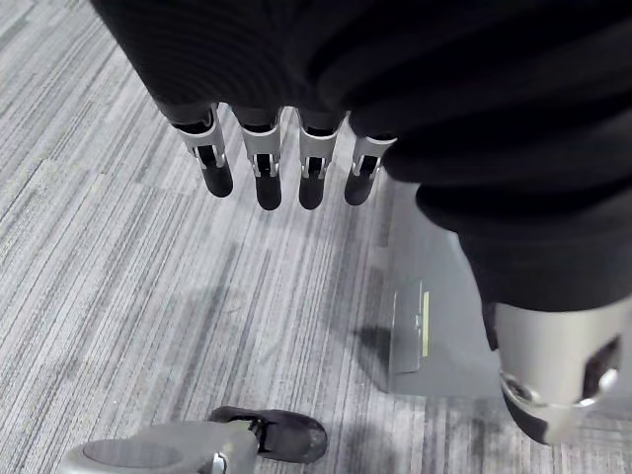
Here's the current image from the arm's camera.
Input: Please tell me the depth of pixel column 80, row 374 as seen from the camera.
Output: Relative to the camera, pixel column 80, row 374 sits at a depth of 18.4 inches.
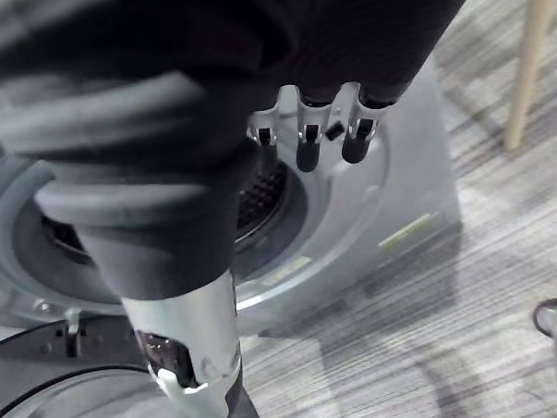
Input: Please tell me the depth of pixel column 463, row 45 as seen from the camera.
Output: Relative to the camera, pixel column 463, row 45 sits at a depth of 25.1 inches.
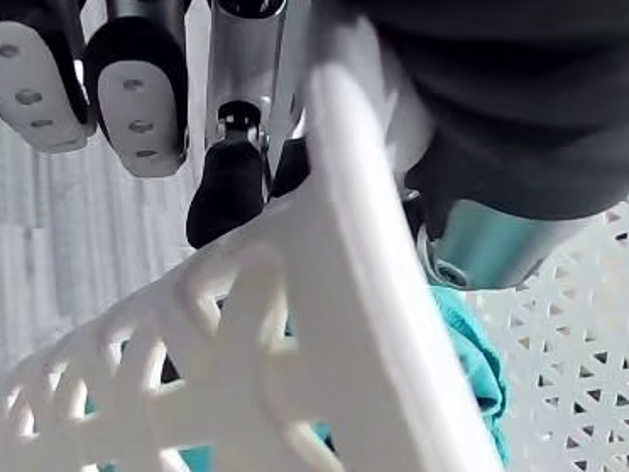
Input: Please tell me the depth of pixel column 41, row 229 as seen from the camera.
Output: Relative to the camera, pixel column 41, row 229 sits at a depth of 28.9 inches.
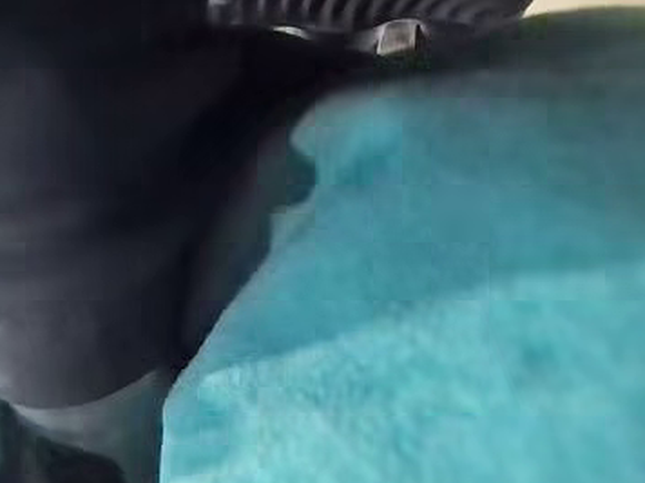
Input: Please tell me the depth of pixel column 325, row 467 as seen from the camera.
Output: Relative to the camera, pixel column 325, row 467 sits at a depth of 2.4 inches.
